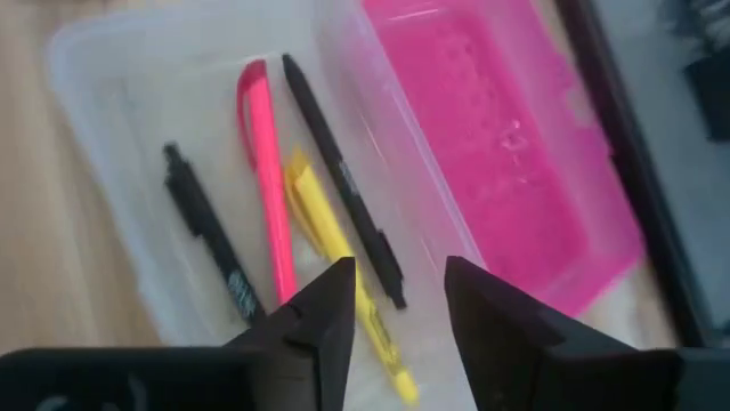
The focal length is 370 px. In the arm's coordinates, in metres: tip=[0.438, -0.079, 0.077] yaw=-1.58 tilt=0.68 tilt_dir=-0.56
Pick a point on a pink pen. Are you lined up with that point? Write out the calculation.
Pink pen: at (266, 170)
Spot straight below the gripper: (319, 277)
Gap right in the image: about -0.031 m
Gap up in the image: about 0.049 m
Image right, in the arm's axes = (cos(yaw), sin(yaw)) = (cos(-1.58), sin(-1.58)) = (-0.009, -1.000)
Image up, in the arm's axes = (-sin(yaw), cos(yaw)) = (1.000, -0.009)
Move = gap right * image right + gap up * image up = -0.031 * (-0.009, -1.000) + 0.049 * (1.000, -0.009) = (0.049, 0.031) m
Target = tip + move = (0.438, -0.079) + (0.049, 0.031) = (0.487, -0.048) m
Distance to move = sqrt(0.049^2 + 0.031^2) = 0.058 m
Lined up (within 0.02 m)? 0.058 >= 0.02, so no
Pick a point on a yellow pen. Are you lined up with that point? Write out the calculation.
Yellow pen: at (331, 246)
Spot straight below the gripper: (319, 277)
Gap right in the image: about 0.001 m
Gap up in the image: about 0.015 m
Image right, in the arm's axes = (cos(yaw), sin(yaw)) = (cos(-1.58), sin(-1.58)) = (-0.009, -1.000)
Image up, in the arm's axes = (-sin(yaw), cos(yaw)) = (1.000, -0.009)
Move = gap right * image right + gap up * image up = 0.001 * (-0.009, -1.000) + 0.015 * (1.000, -0.009) = (0.015, -0.001) m
Target = tip + move = (0.438, -0.079) + (0.015, -0.001) = (0.453, -0.080) m
Distance to move = sqrt(0.015^2 + (-0.001)^2) = 0.015 m
Lined up (within 0.02 m)? 0.015 < 0.02, so yes
